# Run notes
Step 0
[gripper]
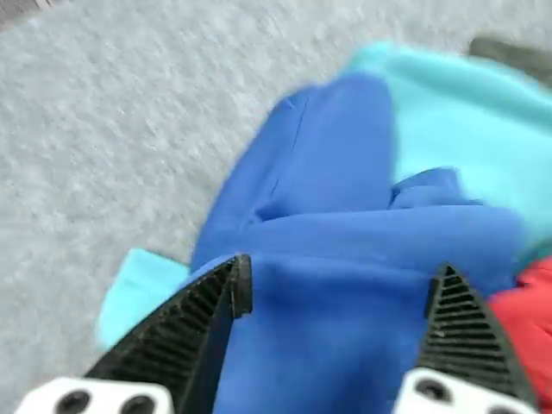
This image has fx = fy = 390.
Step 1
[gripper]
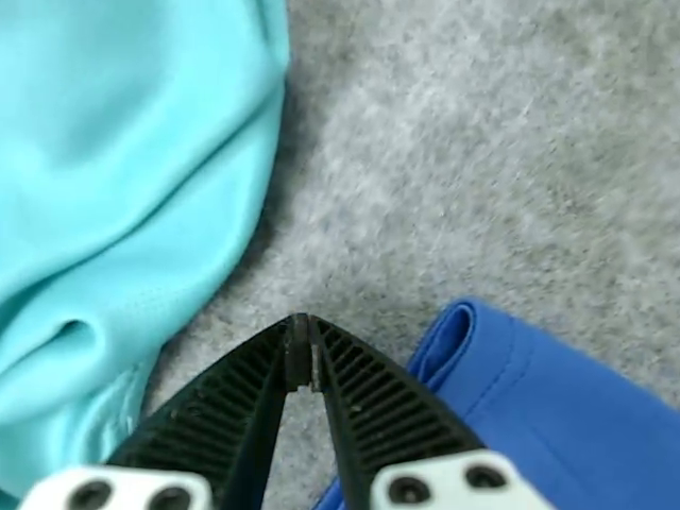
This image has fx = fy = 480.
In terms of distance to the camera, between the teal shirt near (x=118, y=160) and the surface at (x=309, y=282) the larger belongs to the surface at (x=309, y=282).
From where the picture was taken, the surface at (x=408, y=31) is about 10.6 centimeters away.
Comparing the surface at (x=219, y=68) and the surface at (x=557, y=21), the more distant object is the surface at (x=557, y=21).
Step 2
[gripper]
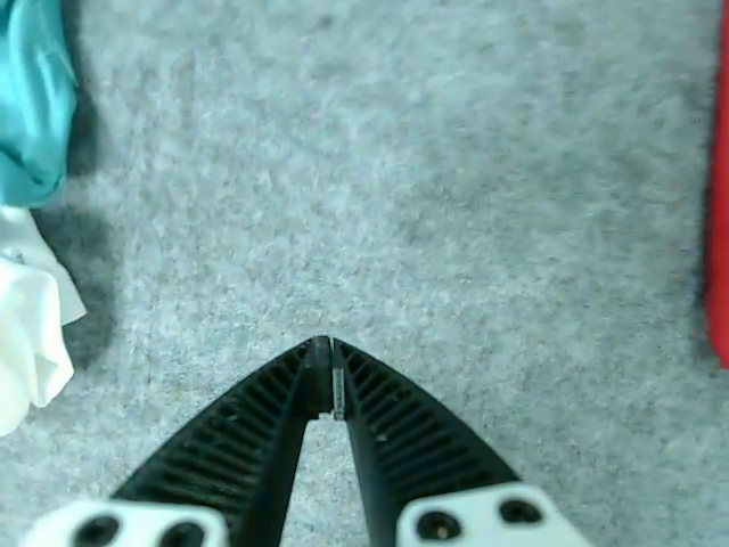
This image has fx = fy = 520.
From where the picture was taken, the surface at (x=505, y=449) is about 20.2 centimeters away.
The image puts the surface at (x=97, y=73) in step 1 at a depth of 9.1 centimeters.
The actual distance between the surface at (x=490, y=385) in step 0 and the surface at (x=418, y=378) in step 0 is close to 1.5 centimeters.
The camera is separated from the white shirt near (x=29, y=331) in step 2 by 15.9 centimeters.
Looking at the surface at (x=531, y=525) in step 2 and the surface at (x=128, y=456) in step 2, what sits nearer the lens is the surface at (x=531, y=525) in step 2.
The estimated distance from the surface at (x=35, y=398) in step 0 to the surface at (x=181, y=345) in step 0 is 3.0 centimeters.
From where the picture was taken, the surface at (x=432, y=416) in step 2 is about 9.8 centimeters away.
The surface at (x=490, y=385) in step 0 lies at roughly 7.5 centimeters from the camera.
